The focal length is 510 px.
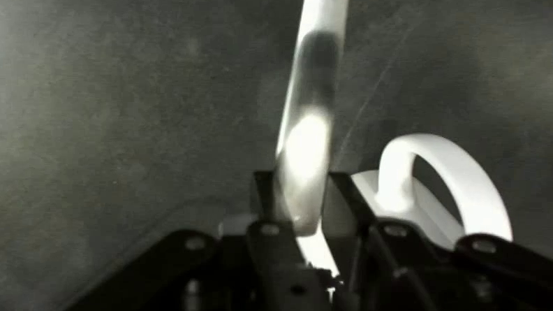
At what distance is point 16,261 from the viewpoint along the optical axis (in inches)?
10.03

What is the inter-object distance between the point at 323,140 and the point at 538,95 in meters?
0.176

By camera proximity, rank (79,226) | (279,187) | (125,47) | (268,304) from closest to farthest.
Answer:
(268,304)
(279,187)
(125,47)
(79,226)

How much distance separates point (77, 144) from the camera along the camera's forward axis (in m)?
0.229

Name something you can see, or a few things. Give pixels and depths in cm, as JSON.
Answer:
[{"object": "silver knife-like utensil", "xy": [319, 64], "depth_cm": 15.5}]

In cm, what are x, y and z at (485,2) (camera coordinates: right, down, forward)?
(9.5, -7.0, 24.8)

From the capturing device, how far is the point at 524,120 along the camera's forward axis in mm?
294

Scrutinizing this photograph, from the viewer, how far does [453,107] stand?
0.276 meters

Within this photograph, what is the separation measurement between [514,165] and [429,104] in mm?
78

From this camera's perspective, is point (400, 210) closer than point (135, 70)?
No

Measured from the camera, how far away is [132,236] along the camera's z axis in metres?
0.266

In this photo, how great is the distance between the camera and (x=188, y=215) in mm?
268

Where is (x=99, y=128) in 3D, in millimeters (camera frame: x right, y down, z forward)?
(-81, -12, 228)

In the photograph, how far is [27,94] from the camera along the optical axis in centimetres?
21.0

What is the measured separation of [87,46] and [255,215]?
112mm

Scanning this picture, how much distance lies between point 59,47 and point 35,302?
0.152 m

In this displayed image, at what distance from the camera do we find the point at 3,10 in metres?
0.190
